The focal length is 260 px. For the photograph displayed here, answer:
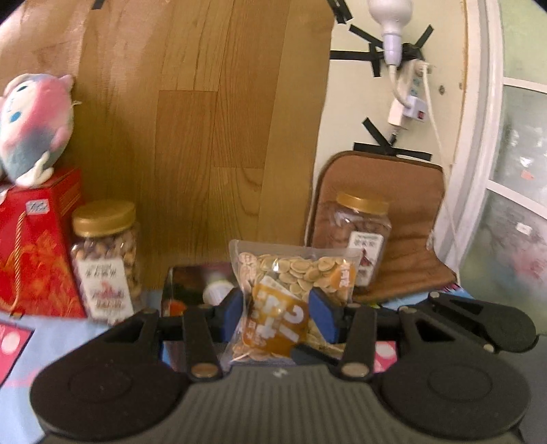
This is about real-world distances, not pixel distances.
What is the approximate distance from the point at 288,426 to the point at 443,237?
69.9 centimetres

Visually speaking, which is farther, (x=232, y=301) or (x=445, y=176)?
(x=445, y=176)

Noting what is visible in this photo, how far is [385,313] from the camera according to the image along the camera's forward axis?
3.71 inches

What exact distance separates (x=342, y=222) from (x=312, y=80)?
240 mm

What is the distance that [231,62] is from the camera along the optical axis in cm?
31.0

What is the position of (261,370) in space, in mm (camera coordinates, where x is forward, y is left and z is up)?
(60, 5, -36)

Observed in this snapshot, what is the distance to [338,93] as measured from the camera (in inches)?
15.20

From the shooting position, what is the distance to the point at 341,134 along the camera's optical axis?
1.385 ft

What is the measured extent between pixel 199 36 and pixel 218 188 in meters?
0.251

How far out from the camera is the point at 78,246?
23.1 cm

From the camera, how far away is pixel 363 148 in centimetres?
44.5

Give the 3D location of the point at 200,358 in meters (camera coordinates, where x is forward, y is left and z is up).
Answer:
(0.064, 0.023, -0.036)

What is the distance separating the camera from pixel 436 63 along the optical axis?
403 mm

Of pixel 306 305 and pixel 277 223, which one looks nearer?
pixel 306 305

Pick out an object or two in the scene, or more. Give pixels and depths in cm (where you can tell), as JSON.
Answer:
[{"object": "red gift box", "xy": [37, 245]}, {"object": "orange label", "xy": [275, 319], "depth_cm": 14.6}, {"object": "dark open tin", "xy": [198, 287], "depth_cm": 31.9}, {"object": "wood-pattern board", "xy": [211, 136], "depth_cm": 35.8}, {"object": "plush toy", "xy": [30, 126]}, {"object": "brown cushion", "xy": [410, 218], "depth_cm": 54.1}]

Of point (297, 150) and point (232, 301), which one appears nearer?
point (232, 301)

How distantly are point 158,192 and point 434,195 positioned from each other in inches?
23.63

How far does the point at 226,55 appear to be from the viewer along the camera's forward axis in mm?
302
